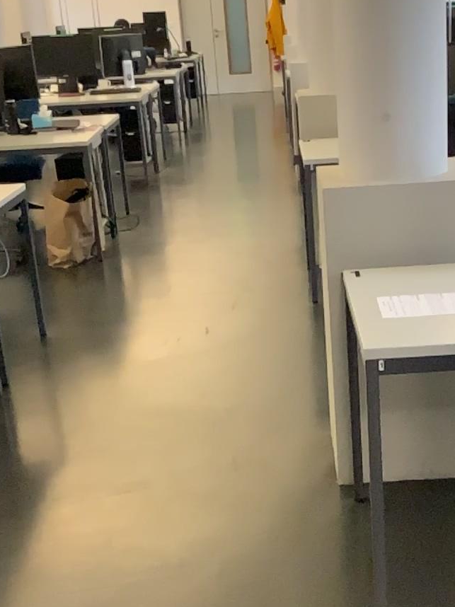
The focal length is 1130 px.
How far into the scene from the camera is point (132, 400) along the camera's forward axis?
453 centimetres

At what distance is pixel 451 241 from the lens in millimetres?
3425

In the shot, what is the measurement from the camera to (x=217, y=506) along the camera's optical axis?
11.5 ft

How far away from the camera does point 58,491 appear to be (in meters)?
3.75

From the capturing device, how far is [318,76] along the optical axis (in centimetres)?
348

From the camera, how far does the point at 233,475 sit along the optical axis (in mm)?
3748

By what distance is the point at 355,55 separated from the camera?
3.43m

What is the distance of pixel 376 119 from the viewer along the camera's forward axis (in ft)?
11.3

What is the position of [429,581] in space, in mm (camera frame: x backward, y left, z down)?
(-2941, -538, 740)

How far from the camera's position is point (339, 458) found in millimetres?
3632
